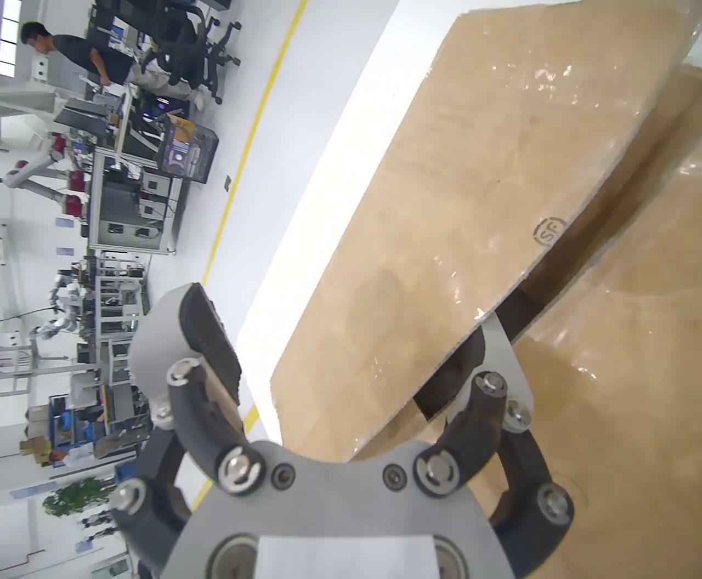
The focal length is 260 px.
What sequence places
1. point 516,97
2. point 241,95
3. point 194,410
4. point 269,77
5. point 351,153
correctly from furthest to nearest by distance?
1. point 241,95
2. point 269,77
3. point 351,153
4. point 516,97
5. point 194,410

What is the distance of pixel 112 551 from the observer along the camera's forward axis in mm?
4442

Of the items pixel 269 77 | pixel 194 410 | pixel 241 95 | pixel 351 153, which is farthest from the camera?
pixel 241 95

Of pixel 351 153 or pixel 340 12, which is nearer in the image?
pixel 351 153

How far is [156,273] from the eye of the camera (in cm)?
411.0

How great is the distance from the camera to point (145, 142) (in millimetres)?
2353

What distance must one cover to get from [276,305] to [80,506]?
7.70 metres

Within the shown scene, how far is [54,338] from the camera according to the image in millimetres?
4128

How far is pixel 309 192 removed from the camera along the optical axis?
47.4 cm

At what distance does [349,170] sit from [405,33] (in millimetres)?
193

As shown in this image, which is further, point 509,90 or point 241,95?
point 241,95

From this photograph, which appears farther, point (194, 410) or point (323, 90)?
point (323, 90)

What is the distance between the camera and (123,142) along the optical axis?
86.49 inches

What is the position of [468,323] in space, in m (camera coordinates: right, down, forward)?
(0.048, 0.012, 0.097)

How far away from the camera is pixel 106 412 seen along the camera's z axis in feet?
13.50

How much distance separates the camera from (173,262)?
11.212 feet

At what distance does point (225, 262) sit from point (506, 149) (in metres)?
2.41

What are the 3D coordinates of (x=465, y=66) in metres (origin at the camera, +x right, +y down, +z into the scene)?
(0.057, -0.104, 0.113)

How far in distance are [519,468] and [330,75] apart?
5.924 feet

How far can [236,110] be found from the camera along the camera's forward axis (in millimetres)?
2166

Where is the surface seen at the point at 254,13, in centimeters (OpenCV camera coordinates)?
(-73.6, -234.9, 202.7)

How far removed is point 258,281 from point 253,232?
1.242 feet

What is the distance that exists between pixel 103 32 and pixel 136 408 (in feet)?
18.72
